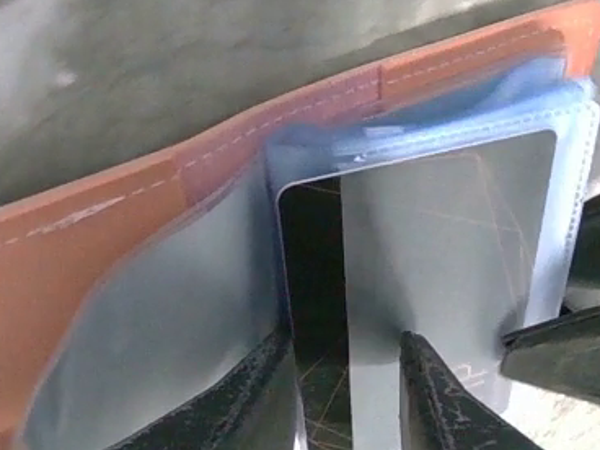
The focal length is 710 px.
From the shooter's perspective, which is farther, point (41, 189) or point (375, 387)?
point (375, 387)

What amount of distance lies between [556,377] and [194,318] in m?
0.081

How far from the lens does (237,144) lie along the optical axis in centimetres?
12.3

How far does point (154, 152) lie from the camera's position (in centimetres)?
11.8

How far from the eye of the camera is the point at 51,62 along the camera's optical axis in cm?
10.3

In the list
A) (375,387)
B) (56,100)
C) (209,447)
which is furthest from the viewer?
(375,387)

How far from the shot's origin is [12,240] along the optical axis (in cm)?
11.0

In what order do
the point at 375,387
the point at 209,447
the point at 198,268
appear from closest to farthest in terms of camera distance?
the point at 209,447, the point at 198,268, the point at 375,387

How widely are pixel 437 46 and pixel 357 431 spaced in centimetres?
8.8

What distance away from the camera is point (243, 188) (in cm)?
12.5

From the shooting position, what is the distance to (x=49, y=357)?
122 mm

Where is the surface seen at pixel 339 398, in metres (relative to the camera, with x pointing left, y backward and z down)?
(-0.009, -0.155, 0.039)

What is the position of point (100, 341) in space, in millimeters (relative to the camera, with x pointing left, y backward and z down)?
(34, -123, 20)

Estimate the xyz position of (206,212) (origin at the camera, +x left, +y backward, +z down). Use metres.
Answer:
(0.015, -0.122, -0.002)

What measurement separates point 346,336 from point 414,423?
48 millimetres

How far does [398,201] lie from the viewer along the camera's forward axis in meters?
0.129

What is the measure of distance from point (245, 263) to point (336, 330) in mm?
25

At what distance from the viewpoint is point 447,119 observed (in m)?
0.126

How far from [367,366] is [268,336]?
0.025 m

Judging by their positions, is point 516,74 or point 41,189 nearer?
point 41,189

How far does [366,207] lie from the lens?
0.128 m

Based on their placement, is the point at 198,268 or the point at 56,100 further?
the point at 198,268
